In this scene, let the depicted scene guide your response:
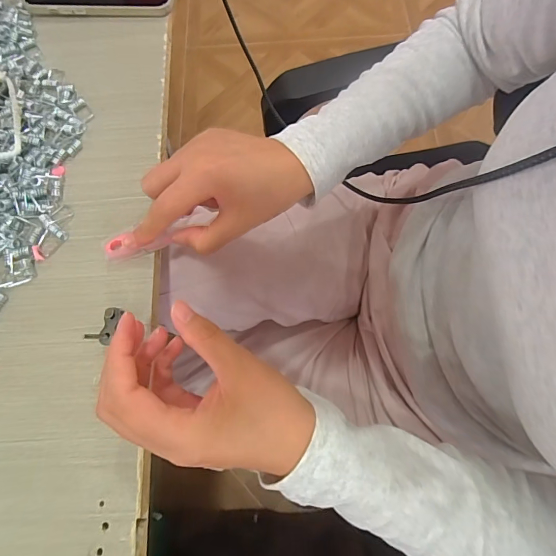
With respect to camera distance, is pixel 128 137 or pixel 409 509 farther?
pixel 128 137

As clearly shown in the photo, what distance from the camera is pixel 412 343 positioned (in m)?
0.361

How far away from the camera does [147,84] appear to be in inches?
12.19

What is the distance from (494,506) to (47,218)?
34.0 cm

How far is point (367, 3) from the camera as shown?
50.04 inches

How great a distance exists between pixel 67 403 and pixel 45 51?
1.019ft

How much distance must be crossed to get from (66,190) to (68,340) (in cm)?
11.7

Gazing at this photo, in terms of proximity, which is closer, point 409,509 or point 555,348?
point 555,348

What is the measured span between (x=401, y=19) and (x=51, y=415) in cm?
151.6

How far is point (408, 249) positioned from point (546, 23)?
0.656 feet

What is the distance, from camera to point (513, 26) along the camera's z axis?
9.13 inches

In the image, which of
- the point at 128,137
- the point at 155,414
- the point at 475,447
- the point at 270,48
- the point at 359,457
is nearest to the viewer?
the point at 155,414

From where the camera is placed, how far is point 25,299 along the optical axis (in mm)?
260

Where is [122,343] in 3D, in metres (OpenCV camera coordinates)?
(-0.076, 0.031, 0.185)

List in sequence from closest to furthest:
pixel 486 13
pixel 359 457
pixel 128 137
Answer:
pixel 359 457 < pixel 486 13 < pixel 128 137

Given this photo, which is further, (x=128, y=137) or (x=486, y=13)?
(x=128, y=137)

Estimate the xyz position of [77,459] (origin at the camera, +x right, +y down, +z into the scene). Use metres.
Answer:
(-0.122, 0.107, 0.235)

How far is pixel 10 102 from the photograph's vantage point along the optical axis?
283 millimetres

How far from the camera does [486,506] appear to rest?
0.239m

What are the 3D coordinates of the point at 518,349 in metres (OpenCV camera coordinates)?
(0.117, 0.033, 0.202)

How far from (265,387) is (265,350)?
0.269m

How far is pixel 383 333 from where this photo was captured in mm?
389

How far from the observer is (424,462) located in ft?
0.809
